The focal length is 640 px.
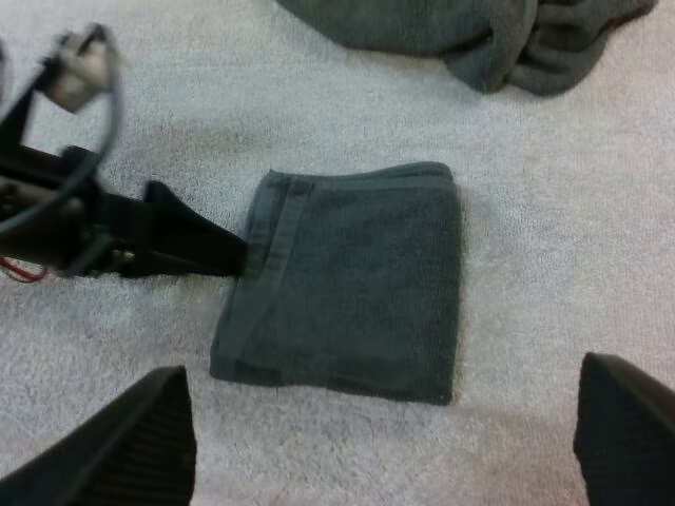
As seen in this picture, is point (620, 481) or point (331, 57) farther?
point (331, 57)

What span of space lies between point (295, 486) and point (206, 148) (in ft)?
0.856

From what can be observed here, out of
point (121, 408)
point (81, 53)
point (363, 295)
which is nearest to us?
point (121, 408)

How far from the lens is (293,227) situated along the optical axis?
444 mm

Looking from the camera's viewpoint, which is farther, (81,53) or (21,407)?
(21,407)

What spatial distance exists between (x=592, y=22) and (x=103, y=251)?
0.343 metres

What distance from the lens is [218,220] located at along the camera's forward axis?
18.45 inches

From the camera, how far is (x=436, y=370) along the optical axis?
15.08 inches

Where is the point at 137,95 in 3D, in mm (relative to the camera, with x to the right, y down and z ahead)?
(-172, -139, 536)

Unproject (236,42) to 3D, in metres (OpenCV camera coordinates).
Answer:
(-0.089, -0.181, 0.531)

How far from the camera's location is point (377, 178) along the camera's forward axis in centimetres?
44.9

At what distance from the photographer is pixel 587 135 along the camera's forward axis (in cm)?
42.6

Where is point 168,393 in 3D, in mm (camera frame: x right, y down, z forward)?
(-27, 20, 100)

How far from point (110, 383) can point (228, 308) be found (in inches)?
3.91

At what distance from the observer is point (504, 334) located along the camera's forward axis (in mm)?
388

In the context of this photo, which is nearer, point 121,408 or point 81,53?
point 121,408

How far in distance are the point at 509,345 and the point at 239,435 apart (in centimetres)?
17.6

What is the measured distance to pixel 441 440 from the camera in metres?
0.373

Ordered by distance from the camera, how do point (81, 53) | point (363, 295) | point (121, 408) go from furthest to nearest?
point (363, 295), point (81, 53), point (121, 408)

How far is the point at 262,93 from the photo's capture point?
50.4 cm

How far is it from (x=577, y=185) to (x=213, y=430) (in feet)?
0.921

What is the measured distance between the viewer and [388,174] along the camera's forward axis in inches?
17.67

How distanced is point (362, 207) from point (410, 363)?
11.3cm
